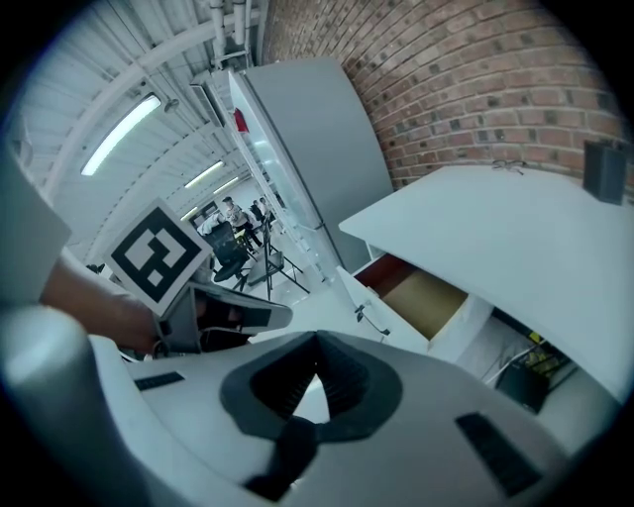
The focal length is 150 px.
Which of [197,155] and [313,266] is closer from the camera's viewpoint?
[313,266]

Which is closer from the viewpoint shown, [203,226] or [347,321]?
[347,321]

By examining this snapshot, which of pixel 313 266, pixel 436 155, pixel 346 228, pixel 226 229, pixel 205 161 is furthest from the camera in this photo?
pixel 205 161

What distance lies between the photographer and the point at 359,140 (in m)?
0.629

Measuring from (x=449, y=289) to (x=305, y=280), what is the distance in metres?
1.383

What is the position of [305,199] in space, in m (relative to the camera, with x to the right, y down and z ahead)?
(-0.056, -0.249, 0.640)

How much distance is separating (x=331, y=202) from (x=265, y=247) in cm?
70.5

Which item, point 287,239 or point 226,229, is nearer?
point 226,229

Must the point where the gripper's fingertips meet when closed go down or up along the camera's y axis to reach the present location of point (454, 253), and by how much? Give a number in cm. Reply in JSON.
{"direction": "up", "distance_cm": 5.6}

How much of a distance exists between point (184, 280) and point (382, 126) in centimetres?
102.1

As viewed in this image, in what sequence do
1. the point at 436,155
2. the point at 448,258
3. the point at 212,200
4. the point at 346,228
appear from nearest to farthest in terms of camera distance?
the point at 448,258
the point at 346,228
the point at 436,155
the point at 212,200

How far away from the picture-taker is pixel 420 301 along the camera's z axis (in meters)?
0.371

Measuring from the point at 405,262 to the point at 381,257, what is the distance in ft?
0.402

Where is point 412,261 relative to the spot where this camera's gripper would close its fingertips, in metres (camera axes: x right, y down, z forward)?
(0.147, -0.043, 0.093)

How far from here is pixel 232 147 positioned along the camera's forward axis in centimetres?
333.9

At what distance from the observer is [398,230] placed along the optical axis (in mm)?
276

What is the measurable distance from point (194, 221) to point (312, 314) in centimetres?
501.6

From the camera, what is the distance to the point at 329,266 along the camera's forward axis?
0.951 meters

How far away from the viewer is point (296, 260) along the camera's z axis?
6.855ft

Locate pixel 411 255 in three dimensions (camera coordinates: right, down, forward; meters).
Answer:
(0.142, 0.001, 0.206)

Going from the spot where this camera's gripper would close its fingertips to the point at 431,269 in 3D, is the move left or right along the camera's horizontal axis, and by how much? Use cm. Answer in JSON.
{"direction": "right", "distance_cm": 15.7}

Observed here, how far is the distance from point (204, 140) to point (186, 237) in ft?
13.980

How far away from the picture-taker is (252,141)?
0.733 metres

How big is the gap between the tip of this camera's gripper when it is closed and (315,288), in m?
1.351

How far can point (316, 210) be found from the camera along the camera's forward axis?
2.227 ft

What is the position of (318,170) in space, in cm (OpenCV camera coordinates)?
(0.1, -37.9, 61.6)

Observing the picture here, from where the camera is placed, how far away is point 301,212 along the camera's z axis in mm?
726
